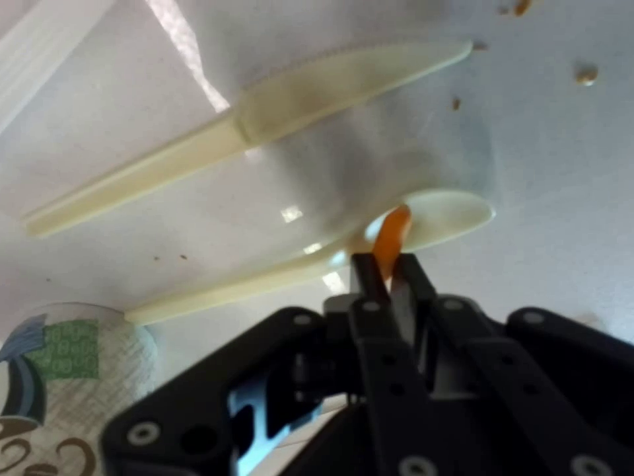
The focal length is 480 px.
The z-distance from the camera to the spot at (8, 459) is 13.8 cm.
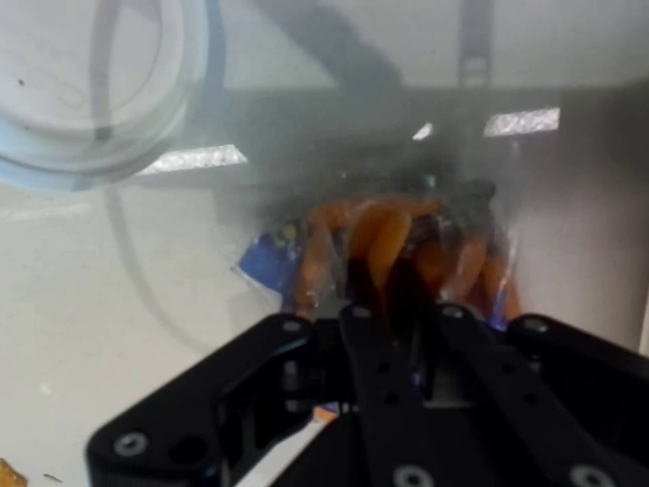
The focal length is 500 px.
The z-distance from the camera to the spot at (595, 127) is 15.7 cm.
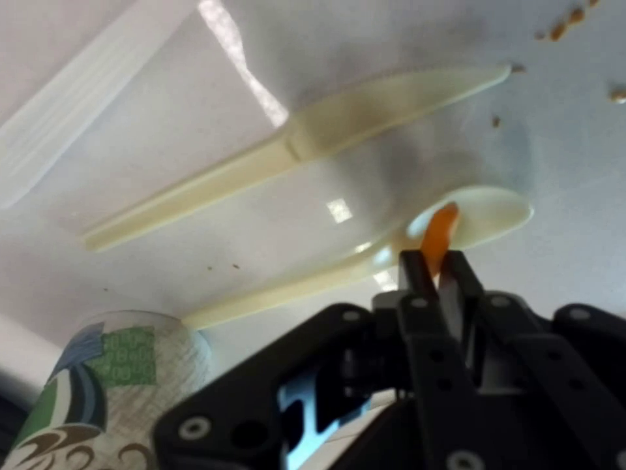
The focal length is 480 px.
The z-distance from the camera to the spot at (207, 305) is 20.3 cm.
